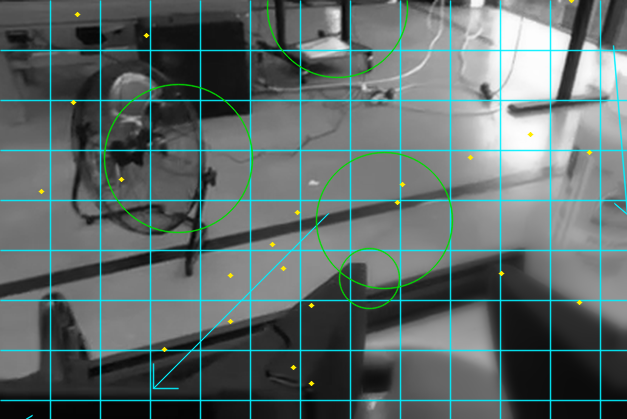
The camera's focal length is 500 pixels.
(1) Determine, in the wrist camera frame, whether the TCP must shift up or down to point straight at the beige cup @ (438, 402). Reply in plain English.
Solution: It's down.
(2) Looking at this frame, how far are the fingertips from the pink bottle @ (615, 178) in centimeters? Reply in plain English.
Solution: Distance is 19.5 centimeters.
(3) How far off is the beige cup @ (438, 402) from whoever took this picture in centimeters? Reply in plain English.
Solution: 14.9 centimeters from the camera.
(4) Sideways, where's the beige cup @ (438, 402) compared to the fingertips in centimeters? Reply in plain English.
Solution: Should be 0.7 centimeters right.
